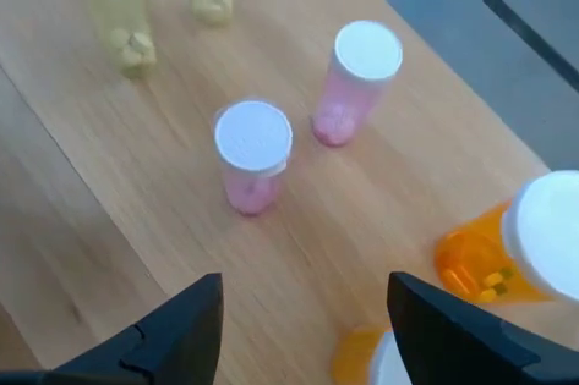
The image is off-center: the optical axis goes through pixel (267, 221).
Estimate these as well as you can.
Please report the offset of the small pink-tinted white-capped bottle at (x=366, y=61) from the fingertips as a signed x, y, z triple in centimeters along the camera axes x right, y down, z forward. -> (2.4, -7.7, 3.5)
